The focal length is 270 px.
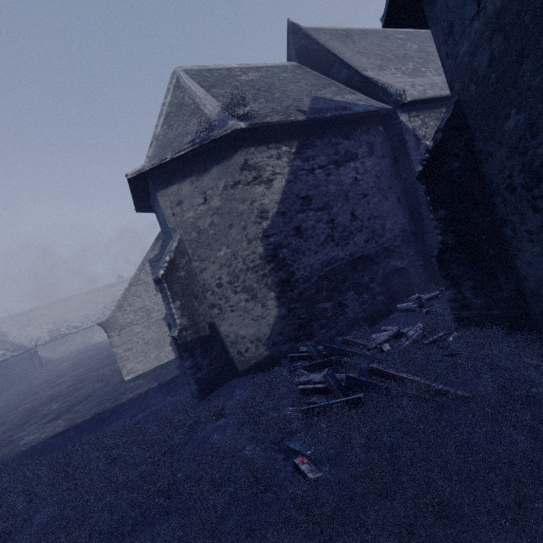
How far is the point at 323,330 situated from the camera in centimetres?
845

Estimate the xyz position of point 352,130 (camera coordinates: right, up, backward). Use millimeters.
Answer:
(2886, 5032, -9672)

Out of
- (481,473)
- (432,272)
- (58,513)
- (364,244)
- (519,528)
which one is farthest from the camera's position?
(432,272)

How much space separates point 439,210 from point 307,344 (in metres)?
4.98

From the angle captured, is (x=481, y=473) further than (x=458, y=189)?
No

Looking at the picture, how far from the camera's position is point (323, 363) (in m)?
6.90

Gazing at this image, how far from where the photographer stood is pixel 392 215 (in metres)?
10.2

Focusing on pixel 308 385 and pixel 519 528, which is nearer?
pixel 519 528

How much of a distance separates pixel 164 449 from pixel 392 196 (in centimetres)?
1056

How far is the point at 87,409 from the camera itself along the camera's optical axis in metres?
11.6

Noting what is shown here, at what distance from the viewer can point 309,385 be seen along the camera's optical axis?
19.6 feet

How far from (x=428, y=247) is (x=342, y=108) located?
237 inches

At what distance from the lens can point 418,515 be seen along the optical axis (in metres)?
3.01

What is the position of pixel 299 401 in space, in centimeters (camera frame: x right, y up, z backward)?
(62, -293, -610)

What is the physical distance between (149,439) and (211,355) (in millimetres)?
2929

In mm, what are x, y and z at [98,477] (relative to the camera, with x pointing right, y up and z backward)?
(-3699, -4408, -5816)

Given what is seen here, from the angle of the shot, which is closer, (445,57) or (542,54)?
(542,54)

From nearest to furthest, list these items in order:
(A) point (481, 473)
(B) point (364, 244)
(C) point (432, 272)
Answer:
1. (A) point (481, 473)
2. (B) point (364, 244)
3. (C) point (432, 272)

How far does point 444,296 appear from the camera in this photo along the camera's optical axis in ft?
27.8

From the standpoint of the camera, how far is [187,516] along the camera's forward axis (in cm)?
413

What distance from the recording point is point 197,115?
8.71 m

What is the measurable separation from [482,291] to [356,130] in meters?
6.93

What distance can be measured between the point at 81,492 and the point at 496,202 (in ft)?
32.6
